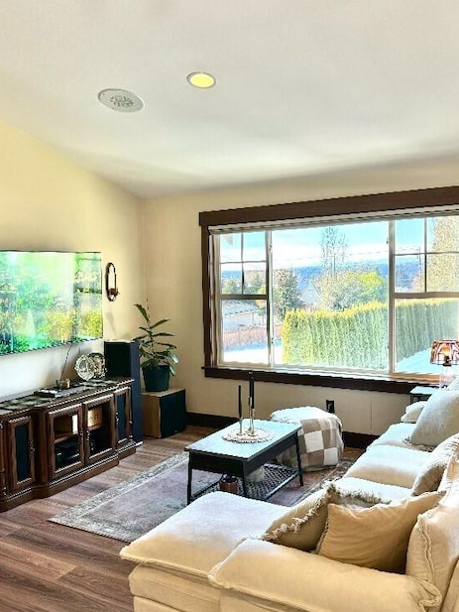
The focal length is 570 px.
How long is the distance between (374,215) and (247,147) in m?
1.29

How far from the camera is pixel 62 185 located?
507 cm

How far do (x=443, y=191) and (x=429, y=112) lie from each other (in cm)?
102

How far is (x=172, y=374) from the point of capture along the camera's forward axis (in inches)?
231

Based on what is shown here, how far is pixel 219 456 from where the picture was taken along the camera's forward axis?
11.6ft

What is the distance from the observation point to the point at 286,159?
486 cm

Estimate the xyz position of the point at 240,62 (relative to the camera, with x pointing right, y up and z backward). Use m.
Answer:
(0.06, 1.44, -3.41)

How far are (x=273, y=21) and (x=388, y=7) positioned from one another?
57 cm

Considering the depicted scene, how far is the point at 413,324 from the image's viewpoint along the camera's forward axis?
16.4 feet

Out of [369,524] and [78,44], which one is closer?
[369,524]

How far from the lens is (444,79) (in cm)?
345

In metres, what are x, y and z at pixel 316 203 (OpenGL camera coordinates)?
(0.79, 0.93, -5.27)

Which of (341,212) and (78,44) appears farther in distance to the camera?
(341,212)

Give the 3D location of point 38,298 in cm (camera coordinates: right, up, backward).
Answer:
(-152, 6, -445)

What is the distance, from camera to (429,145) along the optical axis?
4.42 m

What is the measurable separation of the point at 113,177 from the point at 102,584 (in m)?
3.88

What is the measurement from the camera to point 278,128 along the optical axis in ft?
13.9

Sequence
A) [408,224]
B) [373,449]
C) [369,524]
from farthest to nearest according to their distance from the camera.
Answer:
[408,224], [373,449], [369,524]

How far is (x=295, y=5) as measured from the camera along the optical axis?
2860 millimetres

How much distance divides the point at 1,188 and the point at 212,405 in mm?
2968

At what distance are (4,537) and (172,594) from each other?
1.65 metres

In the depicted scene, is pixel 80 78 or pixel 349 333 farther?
pixel 349 333

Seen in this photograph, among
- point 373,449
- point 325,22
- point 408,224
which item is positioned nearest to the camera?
point 325,22
